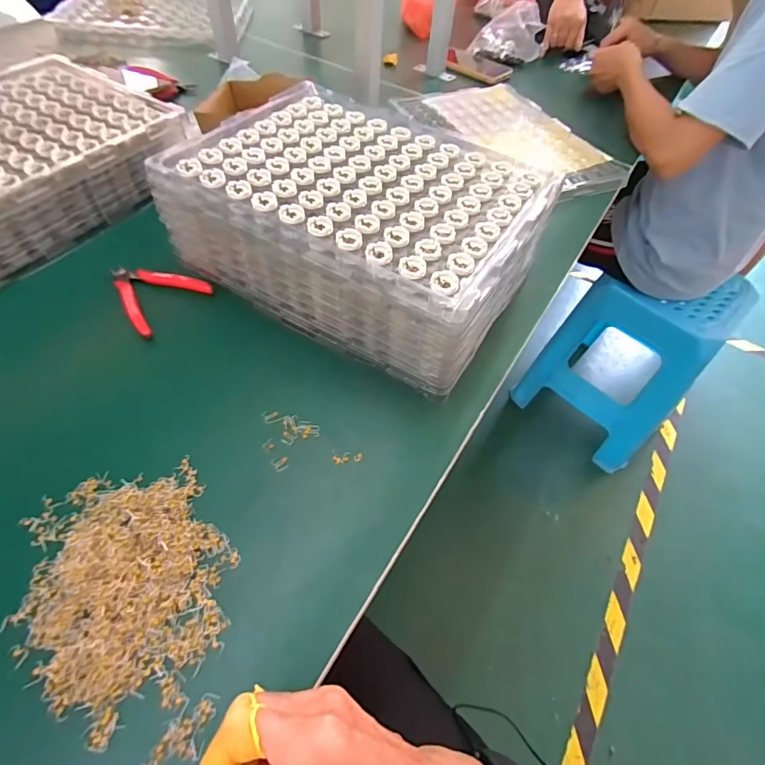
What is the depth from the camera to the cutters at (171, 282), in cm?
48.7
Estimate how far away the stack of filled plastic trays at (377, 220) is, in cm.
48.4
